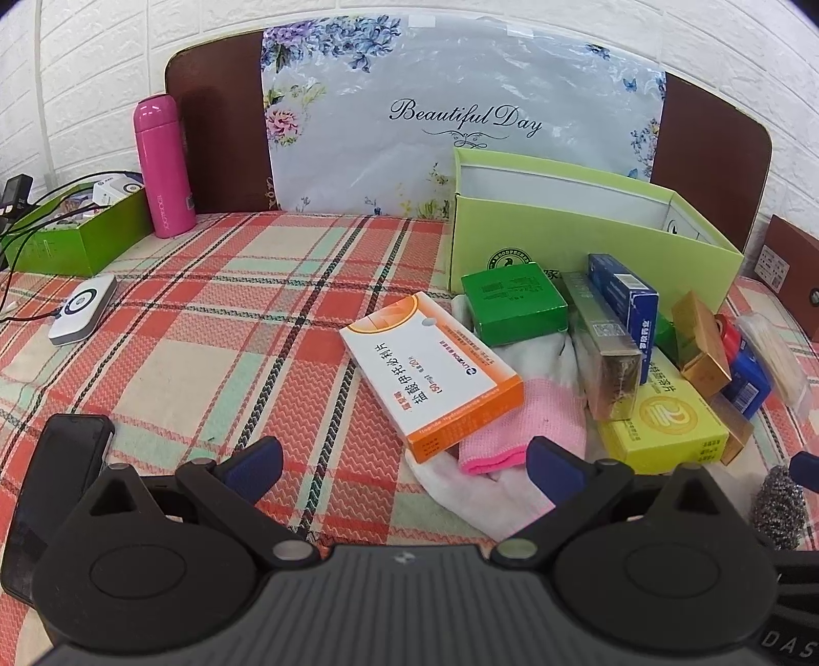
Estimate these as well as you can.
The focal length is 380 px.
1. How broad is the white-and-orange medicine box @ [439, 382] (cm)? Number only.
6.6
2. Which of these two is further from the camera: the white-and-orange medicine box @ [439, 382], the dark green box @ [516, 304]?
dark green box
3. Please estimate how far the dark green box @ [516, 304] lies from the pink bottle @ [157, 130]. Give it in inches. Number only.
18.2
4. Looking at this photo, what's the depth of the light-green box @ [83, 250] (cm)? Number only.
32.2
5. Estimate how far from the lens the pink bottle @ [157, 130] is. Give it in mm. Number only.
344
